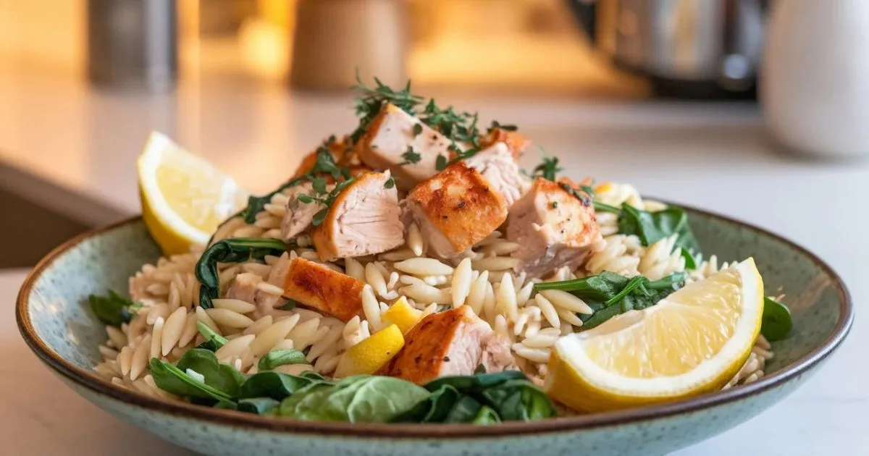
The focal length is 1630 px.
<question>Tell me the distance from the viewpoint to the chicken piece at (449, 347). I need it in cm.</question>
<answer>50.3 centimetres</answer>
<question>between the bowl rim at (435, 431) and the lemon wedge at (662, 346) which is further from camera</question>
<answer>The lemon wedge</answer>
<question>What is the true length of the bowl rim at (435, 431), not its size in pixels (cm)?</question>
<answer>22.7 centimetres</answer>
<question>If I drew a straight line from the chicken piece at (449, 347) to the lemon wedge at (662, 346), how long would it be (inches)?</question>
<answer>2.7 inches</answer>
